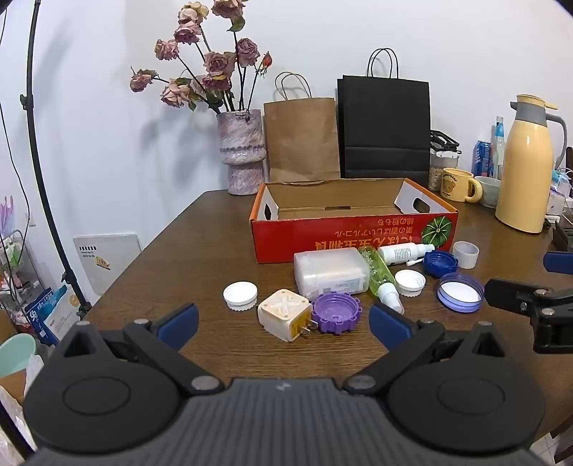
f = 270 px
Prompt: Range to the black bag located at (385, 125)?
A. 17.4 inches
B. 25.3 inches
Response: B

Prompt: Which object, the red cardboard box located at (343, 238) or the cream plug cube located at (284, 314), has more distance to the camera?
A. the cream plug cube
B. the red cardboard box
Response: B

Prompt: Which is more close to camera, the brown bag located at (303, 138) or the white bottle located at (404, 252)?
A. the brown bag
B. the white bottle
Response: B

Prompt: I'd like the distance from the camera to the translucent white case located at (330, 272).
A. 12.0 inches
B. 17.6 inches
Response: A

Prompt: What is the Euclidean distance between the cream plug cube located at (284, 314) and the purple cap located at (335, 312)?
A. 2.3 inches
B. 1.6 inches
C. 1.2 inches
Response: A

